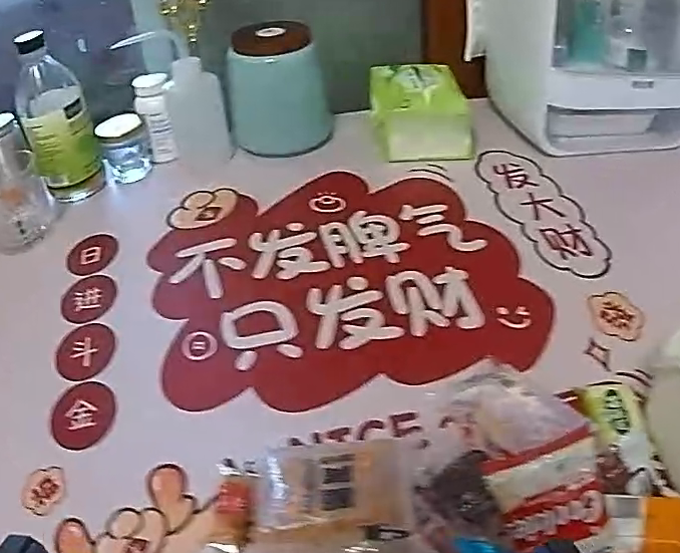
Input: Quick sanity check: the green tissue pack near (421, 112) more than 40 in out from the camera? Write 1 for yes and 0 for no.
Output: 0
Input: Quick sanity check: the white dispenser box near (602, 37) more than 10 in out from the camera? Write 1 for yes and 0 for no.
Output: 1
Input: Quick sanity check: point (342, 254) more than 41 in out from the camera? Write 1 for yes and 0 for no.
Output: 0
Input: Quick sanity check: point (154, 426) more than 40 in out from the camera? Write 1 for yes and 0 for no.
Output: 0
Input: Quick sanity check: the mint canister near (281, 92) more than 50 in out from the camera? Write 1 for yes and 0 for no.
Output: 0
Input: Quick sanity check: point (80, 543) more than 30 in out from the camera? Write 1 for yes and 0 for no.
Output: 0
